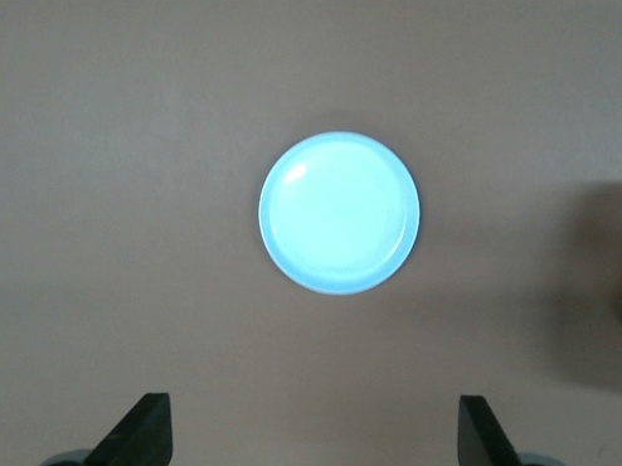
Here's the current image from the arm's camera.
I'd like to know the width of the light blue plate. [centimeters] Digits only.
18.6
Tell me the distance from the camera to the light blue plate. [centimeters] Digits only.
57.6
